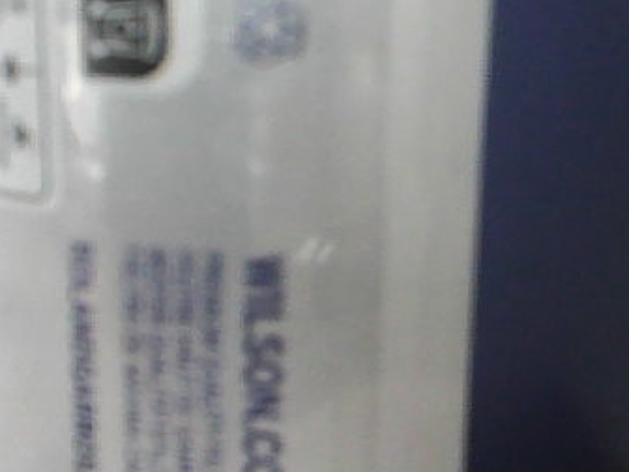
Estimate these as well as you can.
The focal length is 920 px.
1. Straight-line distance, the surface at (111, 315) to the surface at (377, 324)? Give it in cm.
Straight line: 2.0 centimetres.
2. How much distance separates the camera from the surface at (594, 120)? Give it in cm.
6.8 centimetres or so.
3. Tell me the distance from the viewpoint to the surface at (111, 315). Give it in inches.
2.7 inches, roughly.
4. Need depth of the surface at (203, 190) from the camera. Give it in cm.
Depth: 6.6 centimetres.
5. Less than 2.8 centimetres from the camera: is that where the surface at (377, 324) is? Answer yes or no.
No.
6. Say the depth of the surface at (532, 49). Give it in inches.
Depth: 2.5 inches.
